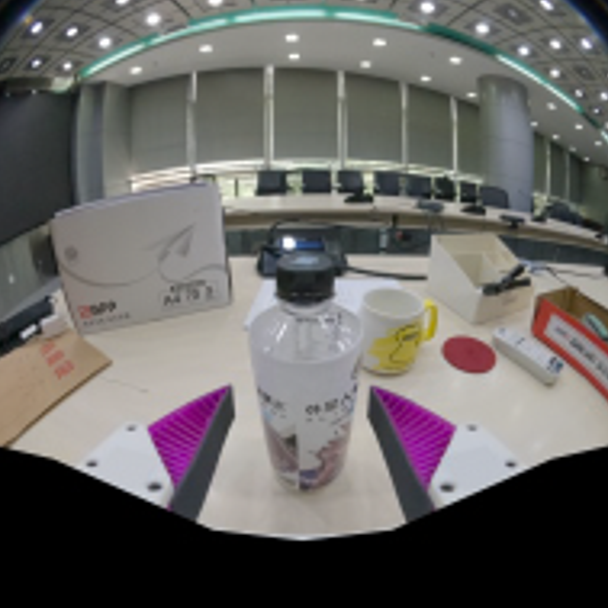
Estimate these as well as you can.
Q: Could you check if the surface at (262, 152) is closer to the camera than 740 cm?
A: yes
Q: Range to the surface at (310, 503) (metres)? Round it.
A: 0.19 m
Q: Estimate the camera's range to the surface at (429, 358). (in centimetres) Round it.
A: 36 cm
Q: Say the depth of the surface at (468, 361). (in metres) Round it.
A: 0.34 m
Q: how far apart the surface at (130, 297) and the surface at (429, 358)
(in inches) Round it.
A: 19 in
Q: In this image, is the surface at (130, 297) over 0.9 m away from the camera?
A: no
